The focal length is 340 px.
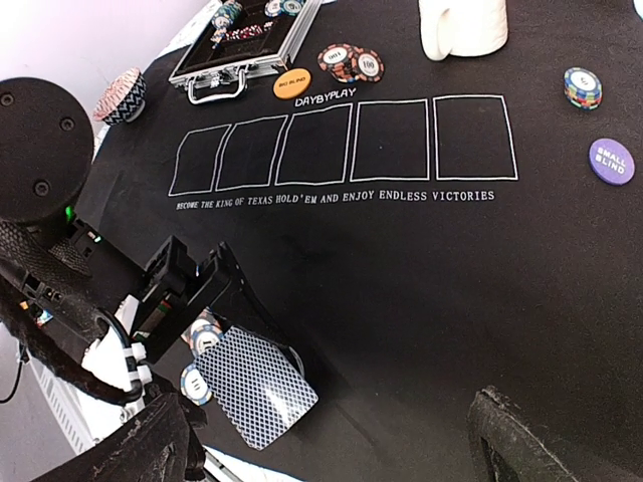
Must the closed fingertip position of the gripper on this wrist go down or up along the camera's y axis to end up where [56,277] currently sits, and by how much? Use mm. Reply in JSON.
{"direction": "up", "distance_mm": 33}

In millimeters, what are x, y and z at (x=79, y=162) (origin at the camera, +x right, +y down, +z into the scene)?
(-91, -29, 103)

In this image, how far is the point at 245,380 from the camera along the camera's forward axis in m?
0.23

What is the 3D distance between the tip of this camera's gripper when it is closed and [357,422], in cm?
15.7

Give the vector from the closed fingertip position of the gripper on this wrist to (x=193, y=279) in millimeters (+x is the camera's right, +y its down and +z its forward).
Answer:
(-73, -30, 86)

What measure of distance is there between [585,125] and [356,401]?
1.035 feet

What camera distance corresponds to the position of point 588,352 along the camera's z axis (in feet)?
0.61

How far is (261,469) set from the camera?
0.761ft

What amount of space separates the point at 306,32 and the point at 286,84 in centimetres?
11.2

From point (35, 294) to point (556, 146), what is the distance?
389 mm

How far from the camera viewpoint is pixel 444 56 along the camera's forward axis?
1.003 ft

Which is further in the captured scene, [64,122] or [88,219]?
[88,219]

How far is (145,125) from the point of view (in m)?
0.48

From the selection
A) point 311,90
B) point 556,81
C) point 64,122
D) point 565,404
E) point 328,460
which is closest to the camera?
point 64,122

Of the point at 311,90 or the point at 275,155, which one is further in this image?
the point at 311,90

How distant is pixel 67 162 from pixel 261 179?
245 millimetres

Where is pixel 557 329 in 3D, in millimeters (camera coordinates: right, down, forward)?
(167, 65, 200)

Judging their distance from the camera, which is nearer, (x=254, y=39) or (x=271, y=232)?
(x=271, y=232)

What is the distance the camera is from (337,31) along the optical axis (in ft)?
1.32

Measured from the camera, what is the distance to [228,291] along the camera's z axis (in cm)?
17.5

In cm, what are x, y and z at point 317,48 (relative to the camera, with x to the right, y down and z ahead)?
(-0.7, -24.8, 39.8)

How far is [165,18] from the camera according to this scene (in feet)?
2.03

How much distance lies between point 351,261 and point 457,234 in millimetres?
88

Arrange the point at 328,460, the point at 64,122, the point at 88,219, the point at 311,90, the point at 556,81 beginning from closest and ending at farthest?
the point at 64,122
the point at 328,460
the point at 556,81
the point at 311,90
the point at 88,219

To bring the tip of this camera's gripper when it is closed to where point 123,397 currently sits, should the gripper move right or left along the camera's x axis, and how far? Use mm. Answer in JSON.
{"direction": "left", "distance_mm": 83}

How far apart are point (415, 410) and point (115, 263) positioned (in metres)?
0.21

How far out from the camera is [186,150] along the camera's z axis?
1.339 feet
